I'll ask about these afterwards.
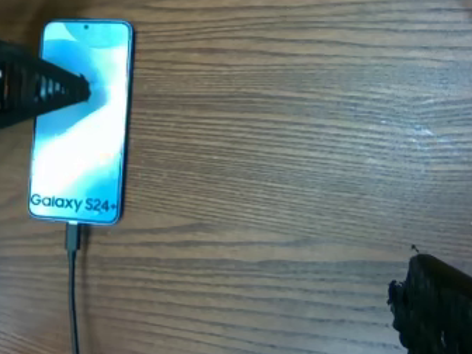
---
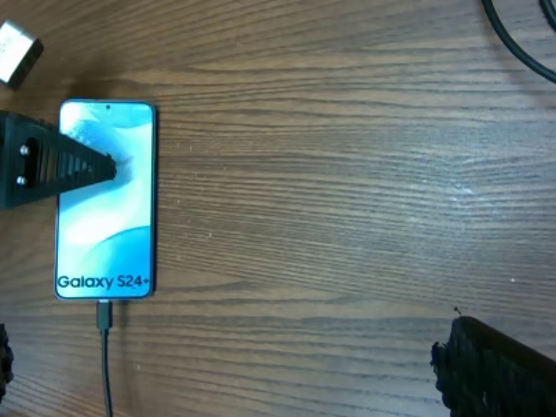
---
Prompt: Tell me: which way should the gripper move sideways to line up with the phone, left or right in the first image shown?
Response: left

